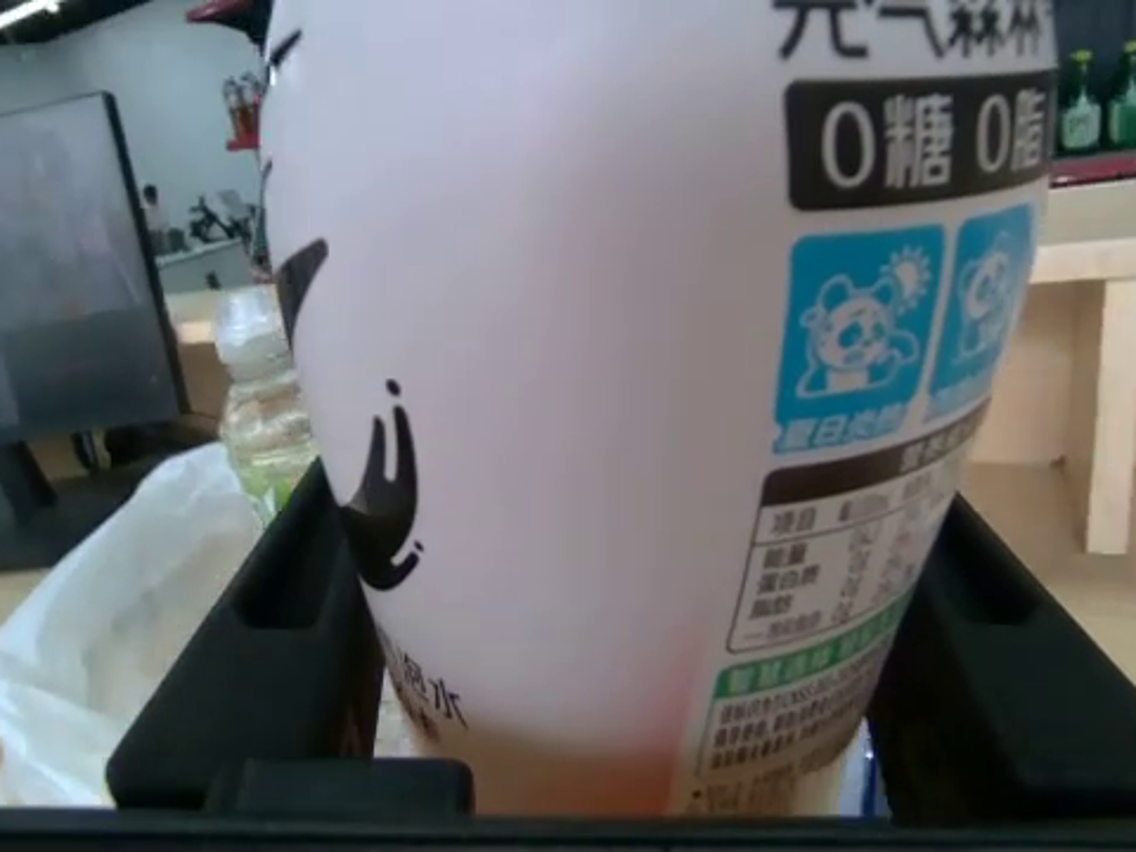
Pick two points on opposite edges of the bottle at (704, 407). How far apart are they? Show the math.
True size ~ 6.0 cm
Edges: (308, 407), (988, 407)
Size in pixels = 988 - 308 = 680 px
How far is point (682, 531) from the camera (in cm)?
6.2
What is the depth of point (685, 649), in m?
0.068
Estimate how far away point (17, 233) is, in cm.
67.6
